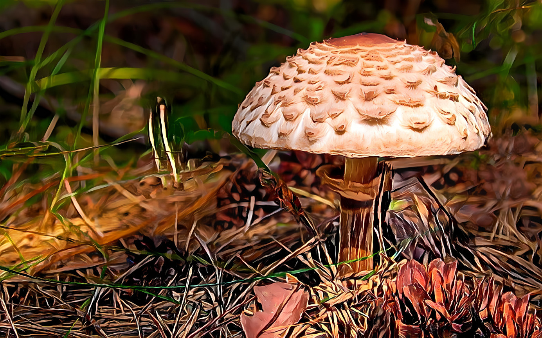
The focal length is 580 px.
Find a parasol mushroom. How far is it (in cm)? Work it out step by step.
Position in the image: (362, 117)
Edge pixels: (232, 126), (485, 108)
Size in pixels = √((485 − 232)² + (126 − 108)²) = 254 px
Physical size ≈ 12.0 cm
Distance = focal length × physical size / size in pixels = 580 × 12.0 / 254 = 27.4 cm
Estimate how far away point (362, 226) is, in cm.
31.8
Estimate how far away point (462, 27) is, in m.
0.386
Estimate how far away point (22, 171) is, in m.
0.386
